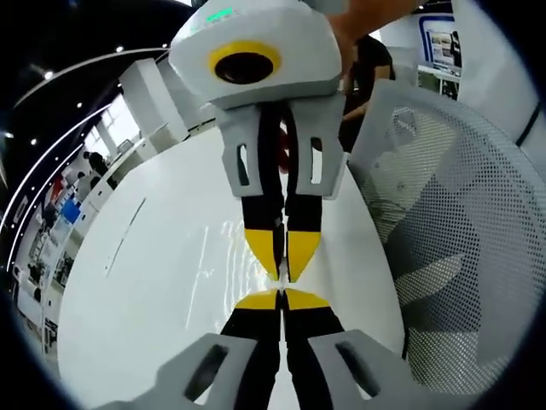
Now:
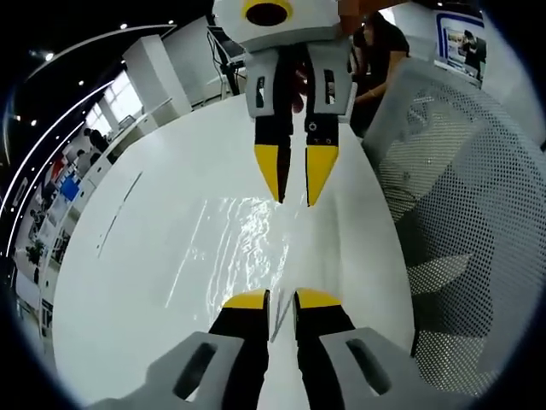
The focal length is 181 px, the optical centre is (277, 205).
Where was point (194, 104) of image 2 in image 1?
[191, 128]
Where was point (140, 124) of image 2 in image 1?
[138, 148]
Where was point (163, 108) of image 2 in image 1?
[160, 132]
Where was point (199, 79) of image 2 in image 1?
[193, 103]
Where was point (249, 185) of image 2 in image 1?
hidden
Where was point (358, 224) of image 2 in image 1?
[345, 237]
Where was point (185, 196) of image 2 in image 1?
[190, 220]
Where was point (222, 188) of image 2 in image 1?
[224, 213]
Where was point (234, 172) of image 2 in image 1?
[234, 198]
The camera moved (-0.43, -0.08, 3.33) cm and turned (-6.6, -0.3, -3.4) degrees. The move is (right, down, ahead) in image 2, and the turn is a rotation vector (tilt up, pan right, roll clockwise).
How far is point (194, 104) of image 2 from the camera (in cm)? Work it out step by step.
Match in image 1: (191, 128)
Lens distortion: too large to triangulate
Depth: about 367.6 cm
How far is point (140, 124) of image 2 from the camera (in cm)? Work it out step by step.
Match in image 1: (138, 148)
Lens distortion: too large to triangulate
Depth: about 206.5 cm
